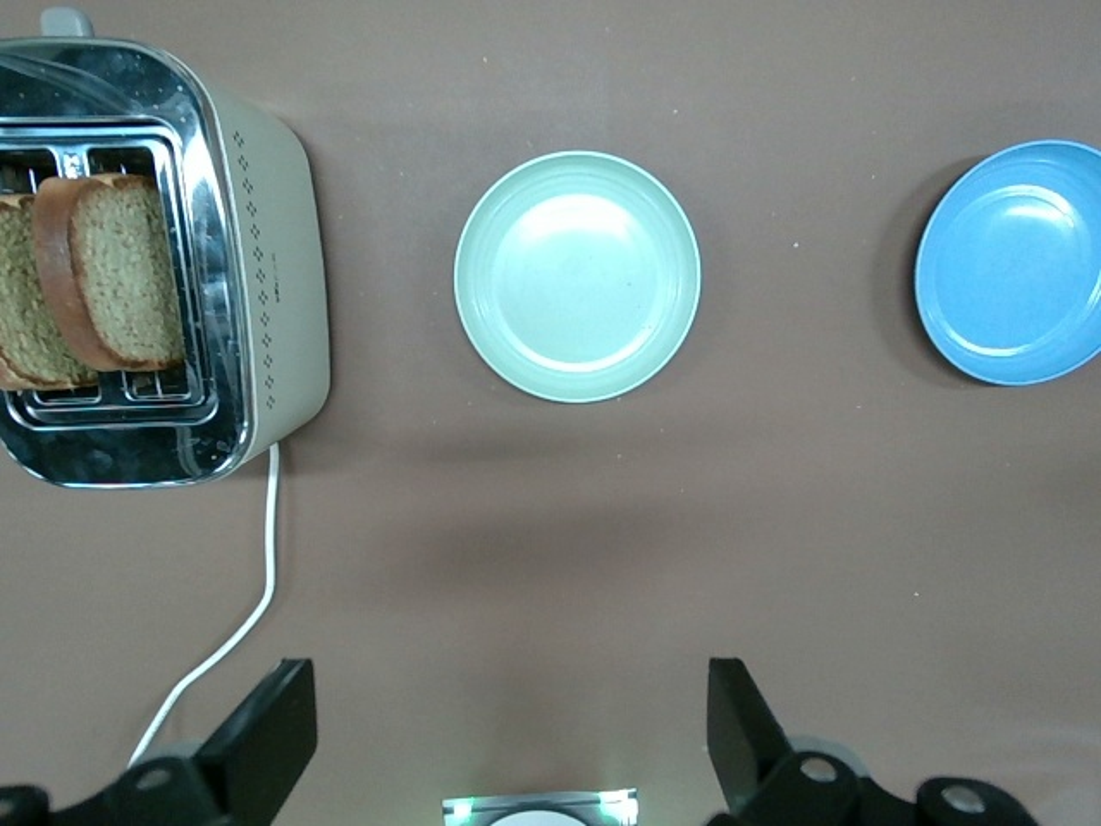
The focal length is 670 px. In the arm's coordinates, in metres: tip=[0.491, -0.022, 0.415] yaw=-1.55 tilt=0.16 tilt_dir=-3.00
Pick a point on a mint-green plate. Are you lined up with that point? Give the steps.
Mint-green plate: pixel (578, 257)
Spot straight below the gripper: (533, 376)
Gap right in the picture ≈ 0.041 m
Gap up in the picture ≈ 0.097 m
Picture right, in the arm's axes = (cos(yaw), sin(yaw)) = (cos(-1.55), sin(-1.55)) = (0.021, -1.000)
Picture up, in the arm's axes = (-sin(yaw), cos(yaw)) = (1.000, 0.021)
Move = gap right × picture right + gap up × picture up = 0.041 × (0.021, -1.000) + 0.097 × (1.000, 0.021) = (0.098, -0.039) m
Goal = tip + move = (0.491, -0.022) + (0.098, -0.039) = (0.589, -0.061) m
Distance to move = √(0.098² + (-0.039)²) = 0.105 m
Lined up (within 0.02 m)? 0.105 ≥ 0.02, so no
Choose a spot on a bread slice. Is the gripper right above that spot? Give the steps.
Bread slice: pixel (100, 236)
Spot straight below the gripper: (533, 376)
Gap right in the picture ≈ -0.221 m
Gap up in the picture ≈ 0.116 m
Picture right, in the arm's axes = (cos(yaw), sin(yaw)) = (cos(-1.55), sin(-1.55)) = (0.021, -1.000)
Picture up, in the arm's axes = (-sin(yaw), cos(yaw)) = (1.000, 0.021)
Move = gap right × picture right + gap up × picture up = -0.221 × (0.021, -1.000) + 0.116 × (1.000, 0.021) = (0.111, 0.223) m
Goal = tip + move = (0.491, -0.022) + (0.111, 0.223) = (0.602, 0.201) m
Distance to move = √(0.111² + 0.223²) = 0.249 m
Lined up (within 0.02 m)? 0.249 ≥ 0.02, so no
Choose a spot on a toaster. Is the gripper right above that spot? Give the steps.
Toaster: pixel (93, 104)
Spot straight below the gripper: (533, 376)
Gap right in the picture ≈ -0.226 m
Gap up in the picture ≈ 0.184 m
Picture right, in the arm's axes = (cos(yaw), sin(yaw)) = (cos(-1.55), sin(-1.55)) = (0.021, -1.000)
Picture up, in the arm's axes = (-sin(yaw), cos(yaw)) = (1.000, 0.021)
Move = gap right × picture right + gap up × picture up = -0.226 × (0.021, -1.000) + 0.184 × (1.000, 0.021) = (0.179, 0.230) m
Goal = tip + move = (0.491, -0.022) + (0.179, 0.230) = (0.670, 0.208) m
Distance to move = √(0.179² + 0.230²) = 0.291 m
Lined up (within 0.02 m)? 0.291 ≥ 0.02, so no
